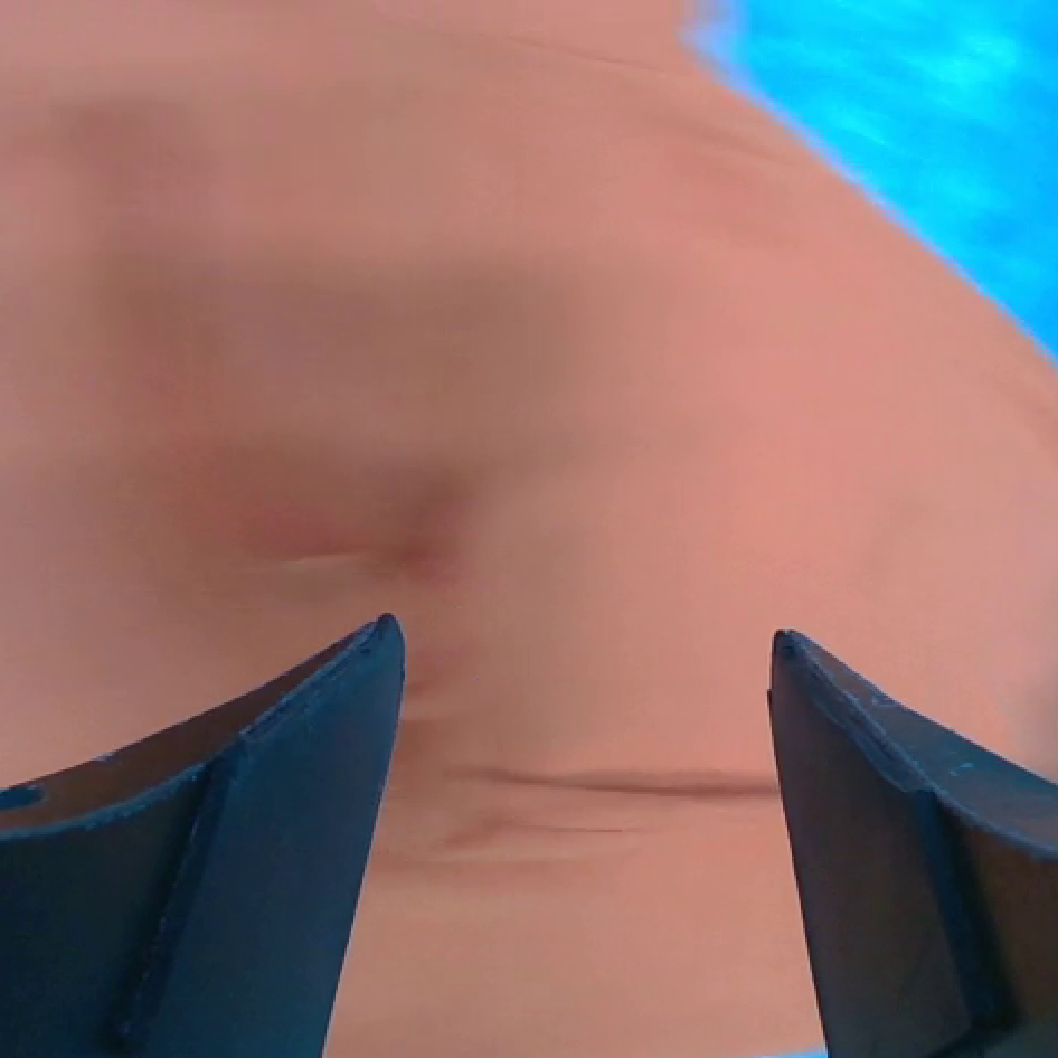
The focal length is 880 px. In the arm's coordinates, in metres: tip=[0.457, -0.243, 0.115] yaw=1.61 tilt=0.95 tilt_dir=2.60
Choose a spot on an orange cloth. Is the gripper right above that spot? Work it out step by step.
Orange cloth: at (450, 303)
Spot straight below the gripper: (373, 568)
Error right in the image ~ 0.021 m
Error up in the image ~ 0.067 m
Image right, in the arm's axes = (cos(yaw), sin(yaw)) = (cos(1.61), sin(1.61)) = (-0.039, 0.999)
Image up, in the arm's axes = (-sin(yaw), cos(yaw)) = (-0.999, -0.039)
Move = error right * image right + error up * image up = 0.021 * (-0.039, 0.999) + 0.067 * (-0.999, -0.039) = (-0.068, 0.018) m
Goal = tip + move = (0.457, -0.243) + (-0.068, 0.018) = (0.389, -0.225) m
Distance to move = sqrt((-0.068)**2 + 0.018**2) = 0.070 m
Lined up (within 0.02 m)? 0.070 >= 0.02, so no
